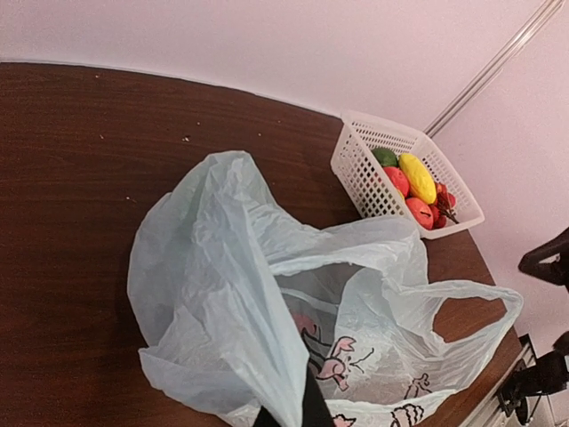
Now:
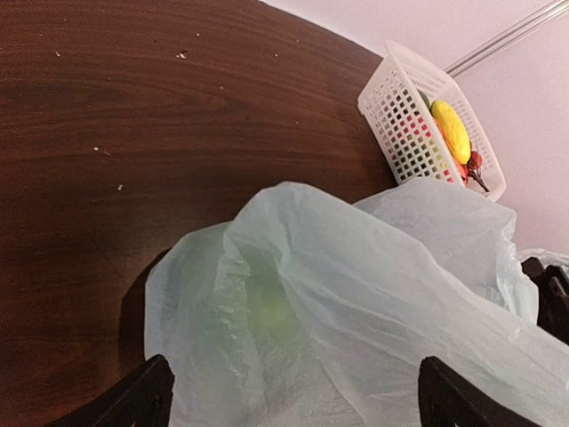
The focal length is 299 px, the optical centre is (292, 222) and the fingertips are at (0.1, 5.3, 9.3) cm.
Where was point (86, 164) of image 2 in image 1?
[121, 206]
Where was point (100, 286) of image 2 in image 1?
[116, 279]
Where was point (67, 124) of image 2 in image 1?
[109, 181]
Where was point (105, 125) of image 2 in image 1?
[134, 184]
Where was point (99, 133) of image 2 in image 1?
[130, 189]
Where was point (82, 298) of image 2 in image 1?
[103, 284]
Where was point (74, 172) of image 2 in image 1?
[112, 210]
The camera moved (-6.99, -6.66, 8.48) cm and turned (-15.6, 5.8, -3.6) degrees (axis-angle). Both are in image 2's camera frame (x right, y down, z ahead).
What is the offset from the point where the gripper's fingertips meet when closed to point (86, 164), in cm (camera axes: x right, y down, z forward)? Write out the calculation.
Match in image 1: (121, 206)
Lens distortion: too large to triangulate
Depth ≈ 17.9 cm
Right of the camera ≈ -14.9 cm
Down from the camera ≈ -4.2 cm
Offset = (right, down, depth) − fingertips = (-14.9, -4.2, 17.9) − (0.1, 5.3, 9.3) = (-15.0, -9.5, 8.6) cm
Is that point where the fingertips would close? no
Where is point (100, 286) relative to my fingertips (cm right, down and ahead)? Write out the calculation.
Match in image 1: (116, 279)
Lens distortion: large, but it mostly cancels out here
Corrected for the turn = (116, 279) rotated by (15.6, -5.8, 3.6) degrees = (74, 185)
Parallax in y = 185 − 286 = -101 px
Pixels from centre = 185 − 222 = -37 px
Depth = (focal length × move down − pixels from centre × move ahead) ÷ parallax = (299 × (-6.66) − (-37) × 8.48) ÷ (-101) = (-1991.34 − (-313.76)) ÷ (-101) = -1677.58 ÷ (-101) = 16.6 cm
Right of the camera ≈ -12.6 cm
Down from the camera ≈ 4.2 cm
Offset = (right, down, depth) − fingertips = (-12.6, 4.2, 16.6) − (0.1, 5.3, 9.3) = (-12.7, -1.1, 7.3) cm
Is that point where the fingertips would close? no
